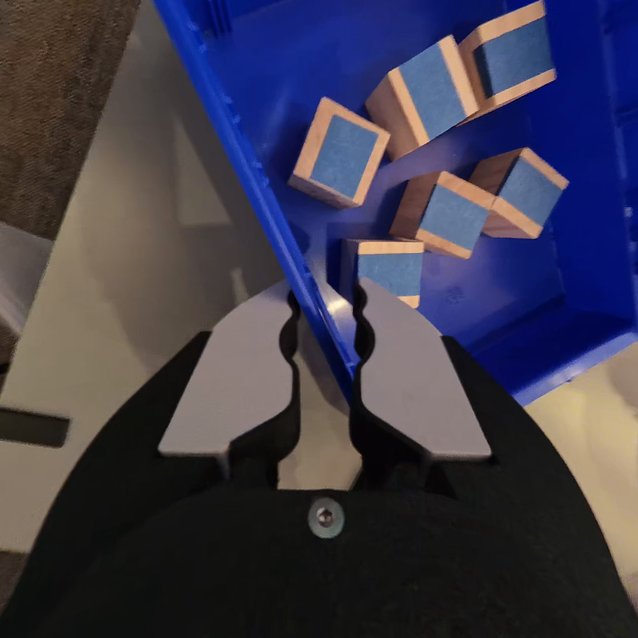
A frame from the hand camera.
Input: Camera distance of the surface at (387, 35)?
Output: Roughly 17.2 centimetres.
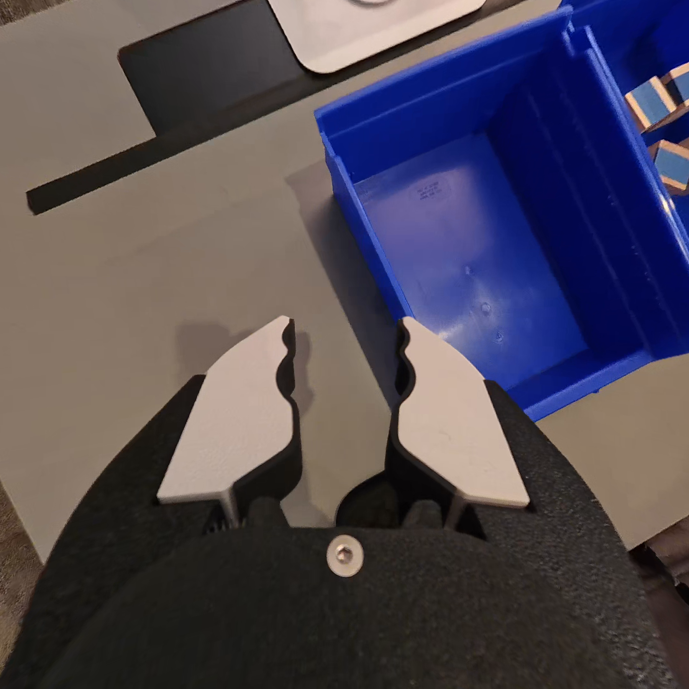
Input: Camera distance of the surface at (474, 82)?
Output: Roughly 25.2 centimetres.
